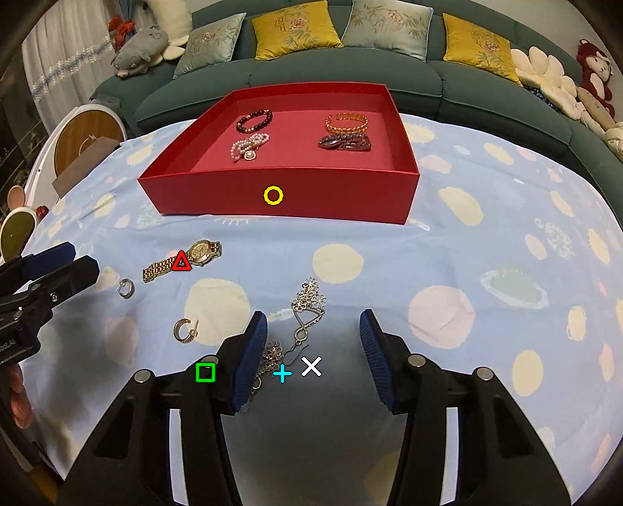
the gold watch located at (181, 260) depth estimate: 17.6 centimeters
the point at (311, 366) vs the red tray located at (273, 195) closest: the point at (311, 366)
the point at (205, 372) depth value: 6.9 centimeters
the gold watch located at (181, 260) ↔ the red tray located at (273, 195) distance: 9.2 centimeters
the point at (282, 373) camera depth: 12.3 centimeters
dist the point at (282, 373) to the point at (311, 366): 1.7 centimeters
